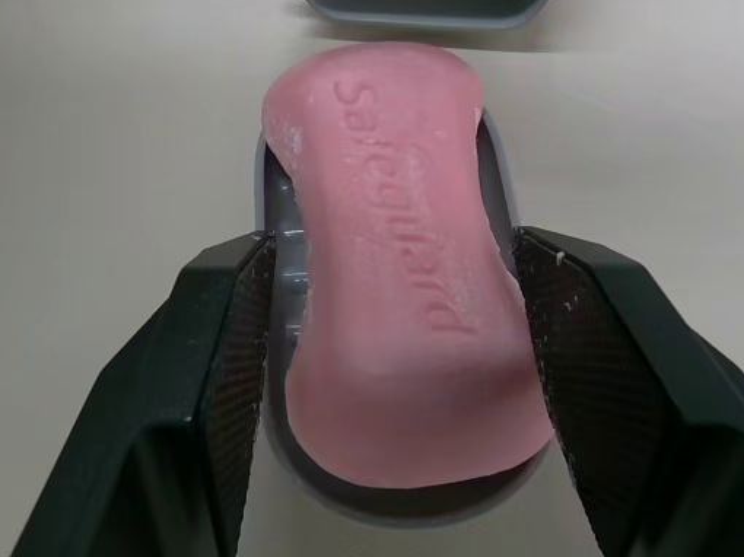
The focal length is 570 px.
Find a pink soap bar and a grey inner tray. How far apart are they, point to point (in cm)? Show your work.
Pink soap bar: at (415, 390), depth ≈ 8.4 cm
Grey inner tray: at (444, 505), depth ≈ 8.8 cm
Gap across the image ≈ 2.0 cm
Depth gap = 8.8 − 8.4 = 0.4 cm
Distance = √(gap across the image² + depth gap²) = √(2.0² + 0.4²) = 2.0 cm
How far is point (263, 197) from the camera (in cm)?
13.0
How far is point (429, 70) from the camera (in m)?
0.12
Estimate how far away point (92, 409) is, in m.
0.06
